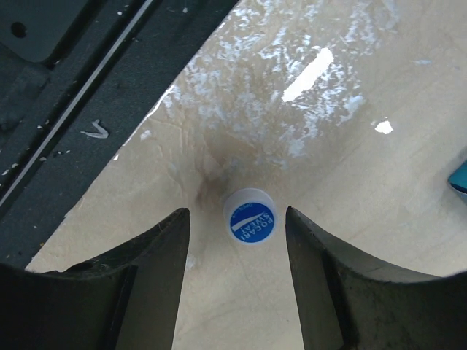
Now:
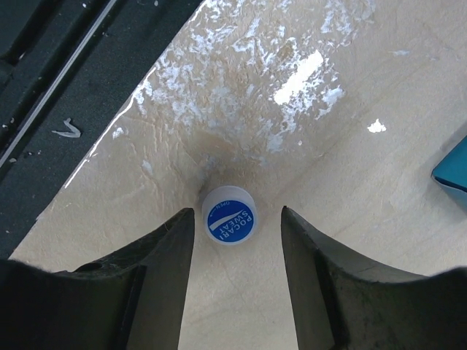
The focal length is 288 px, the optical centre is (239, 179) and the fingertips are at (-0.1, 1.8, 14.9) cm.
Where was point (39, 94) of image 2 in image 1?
[72, 96]
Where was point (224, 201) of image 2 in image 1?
[247, 203]
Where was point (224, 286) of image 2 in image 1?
[241, 285]
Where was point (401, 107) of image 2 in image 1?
[420, 115]
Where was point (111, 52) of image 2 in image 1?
[140, 57]
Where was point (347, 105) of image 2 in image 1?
[368, 112]
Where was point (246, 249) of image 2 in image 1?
[265, 250]
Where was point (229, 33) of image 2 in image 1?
[256, 41]
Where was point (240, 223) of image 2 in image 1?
[261, 224]
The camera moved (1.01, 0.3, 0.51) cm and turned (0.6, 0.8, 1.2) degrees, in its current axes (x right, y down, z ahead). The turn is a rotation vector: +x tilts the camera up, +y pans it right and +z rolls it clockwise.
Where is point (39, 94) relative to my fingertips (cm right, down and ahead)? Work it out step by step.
In image 1: (72, 96)
Lens distortion: small
Without the rotation = (72, 96) rotated by (-0.6, -0.8, -1.2) degrees = (65, 102)
Disparity in x = 65 − 39 = 26 px
Pixels from centre = 65 − 239 = -174 px
Depth = (focal length × move right − pixels from centre × move ahead) ÷ disparity = (288 × 1.01 − (-174) × 0.51) ÷ 26 = (290.88 − (-88.74)) ÷ 26 = 379.62 ÷ 26 = 14.6 cm
Right of the camera ≈ -10.3 cm
Down from the camera ≈ -4.4 cm
Offset = (right, down, depth) − fingertips = (-10.3, -4.4, 14.6) − (-0.1, 1.8, 14.9) = (-10.2, -6.2, -0.3) cm
Between the fingers? no
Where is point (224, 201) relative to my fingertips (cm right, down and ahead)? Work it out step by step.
In image 1: (247, 203)
Lens distortion: small
Without the rotation = (247, 203) rotated by (-0.6, -0.8, -1.2) degrees = (244, 206)
Disparity in x = 244 − 224 = 20 px
Pixels from centre = 244 − 239 = 5 px
Depth = (focal length × move right − pixels from centre × move ahead) ÷ disparity = (288 × 1.01 − 5 × 0.51) ÷ 20 = (290.88 − 2.55) ÷ 20 = 288.33 ÷ 20 = 14.4 cm
Right of the camera = (x − centre x) × depth ÷ focal length = (224 − 239) × 14.4 ÷ 288 = -0.8 cm
Down from the camera = (y − centre y) × depth ÷ focal length = (201 − 179) × 14.4 ÷ 288 = 1.1 cm
Offset = (right, down, depth) − fingertips = (-0.8, 1.1, 14.4) − (-0.1, 1.8, 14.9) = (-0.7, -0.7, -0.5) cm
Between the fingers? yes
